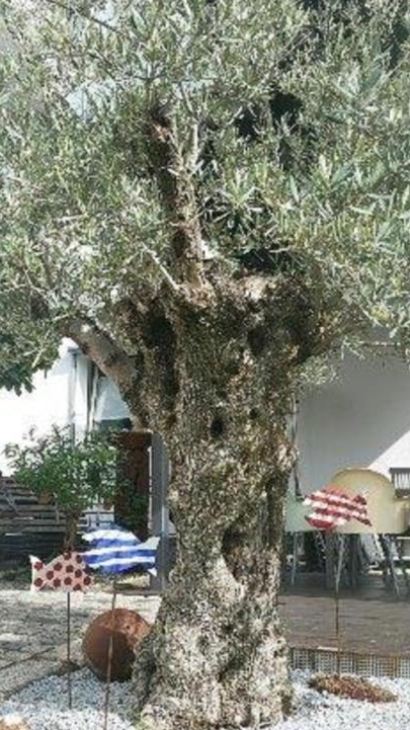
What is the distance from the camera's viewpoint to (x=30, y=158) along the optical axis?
14.8 feet

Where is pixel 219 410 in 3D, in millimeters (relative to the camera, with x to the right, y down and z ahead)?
(68, 217, 4617)

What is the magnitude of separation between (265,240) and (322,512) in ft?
5.52

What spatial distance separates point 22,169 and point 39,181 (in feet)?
0.41

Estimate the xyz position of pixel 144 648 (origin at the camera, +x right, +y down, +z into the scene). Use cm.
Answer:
(-31, 143, 485)

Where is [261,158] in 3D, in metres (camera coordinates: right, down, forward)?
(0.27, -0.97, 4.58)

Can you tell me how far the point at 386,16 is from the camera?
5485mm

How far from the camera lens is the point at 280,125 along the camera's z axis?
5265mm

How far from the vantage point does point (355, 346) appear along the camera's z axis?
547cm

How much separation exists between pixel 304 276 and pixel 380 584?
5551 mm

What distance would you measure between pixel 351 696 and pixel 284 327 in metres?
2.04

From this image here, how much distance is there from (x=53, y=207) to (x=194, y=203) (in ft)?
2.16

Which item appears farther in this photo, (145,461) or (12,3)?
(145,461)

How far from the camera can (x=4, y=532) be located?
12.5m

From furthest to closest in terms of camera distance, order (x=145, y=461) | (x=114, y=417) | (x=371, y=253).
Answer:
(x=114, y=417) → (x=145, y=461) → (x=371, y=253)

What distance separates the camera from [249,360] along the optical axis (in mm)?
4616

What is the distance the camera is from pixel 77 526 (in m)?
12.1

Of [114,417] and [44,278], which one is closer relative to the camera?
[44,278]

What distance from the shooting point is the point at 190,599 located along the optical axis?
4635 millimetres

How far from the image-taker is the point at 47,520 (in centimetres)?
1268

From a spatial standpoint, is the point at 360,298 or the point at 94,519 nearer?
the point at 360,298

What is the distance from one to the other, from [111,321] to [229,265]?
798 mm

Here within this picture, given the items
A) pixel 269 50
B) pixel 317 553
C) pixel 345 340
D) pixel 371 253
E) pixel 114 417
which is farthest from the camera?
pixel 114 417
